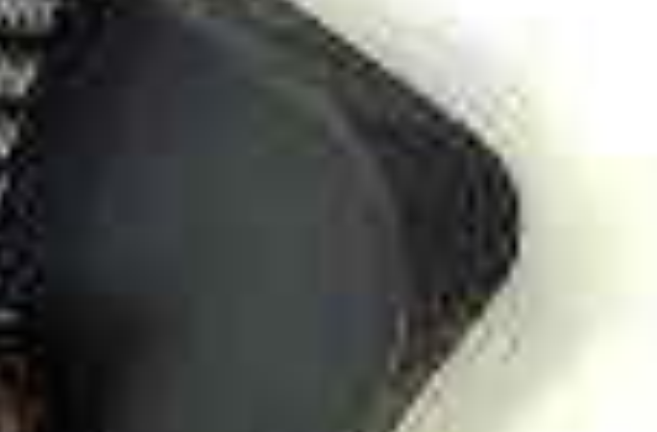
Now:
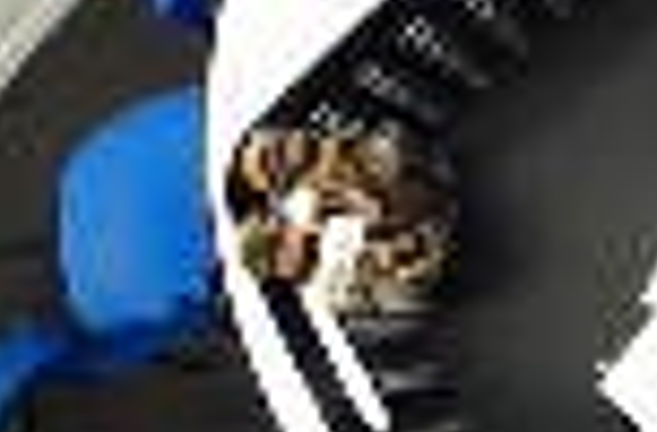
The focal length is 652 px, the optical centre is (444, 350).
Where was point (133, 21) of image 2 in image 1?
out of view
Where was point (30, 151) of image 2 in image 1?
out of view
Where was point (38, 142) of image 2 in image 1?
out of view
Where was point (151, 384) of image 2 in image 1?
out of view
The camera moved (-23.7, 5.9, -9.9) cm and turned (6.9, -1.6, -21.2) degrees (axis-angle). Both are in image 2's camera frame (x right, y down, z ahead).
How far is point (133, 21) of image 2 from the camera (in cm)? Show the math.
Same point in image 1: out of view, so can't triangulate
Depth ≈ 184.7 cm
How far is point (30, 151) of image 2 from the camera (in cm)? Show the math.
Same point in image 1: out of view, so can't triangulate
Depth ≈ 212.3 cm
